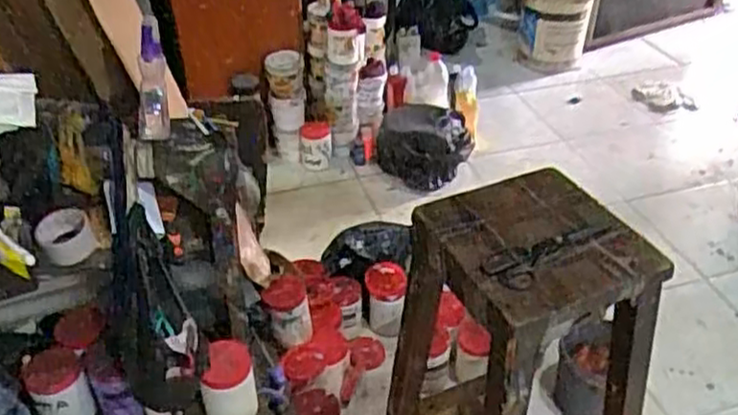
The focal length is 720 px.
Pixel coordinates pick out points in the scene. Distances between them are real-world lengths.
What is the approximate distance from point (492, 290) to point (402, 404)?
1.506 ft

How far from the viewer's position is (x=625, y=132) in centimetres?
276.5

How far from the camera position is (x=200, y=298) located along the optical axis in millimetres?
1531

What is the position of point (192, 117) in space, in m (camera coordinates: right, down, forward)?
(-0.302, -0.153, 1.229)

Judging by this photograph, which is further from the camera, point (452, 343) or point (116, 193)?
point (452, 343)

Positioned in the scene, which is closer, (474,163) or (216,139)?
(216,139)

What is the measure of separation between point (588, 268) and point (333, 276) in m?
0.976

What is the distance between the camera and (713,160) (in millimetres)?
2623

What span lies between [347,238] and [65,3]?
38.61 inches

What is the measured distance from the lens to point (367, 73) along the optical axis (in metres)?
2.544

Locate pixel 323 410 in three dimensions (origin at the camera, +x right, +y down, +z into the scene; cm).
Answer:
(-9.9, 44.3, 156.1)

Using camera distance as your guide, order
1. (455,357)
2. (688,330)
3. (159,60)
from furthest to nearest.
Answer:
(688,330)
(455,357)
(159,60)

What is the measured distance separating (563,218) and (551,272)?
16.4 cm

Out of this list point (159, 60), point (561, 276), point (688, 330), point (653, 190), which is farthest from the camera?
point (653, 190)

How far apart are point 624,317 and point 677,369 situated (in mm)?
716

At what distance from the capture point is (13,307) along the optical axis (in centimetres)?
144.4

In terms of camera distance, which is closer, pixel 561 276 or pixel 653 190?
pixel 561 276

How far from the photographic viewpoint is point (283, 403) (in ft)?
4.877

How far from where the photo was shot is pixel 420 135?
97.52 inches

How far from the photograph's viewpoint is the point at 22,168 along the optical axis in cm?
108.3

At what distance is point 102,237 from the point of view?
116.4cm

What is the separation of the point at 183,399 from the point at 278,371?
0.693 ft

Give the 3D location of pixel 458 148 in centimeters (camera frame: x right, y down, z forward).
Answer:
(30.2, -19.9, 245.4)
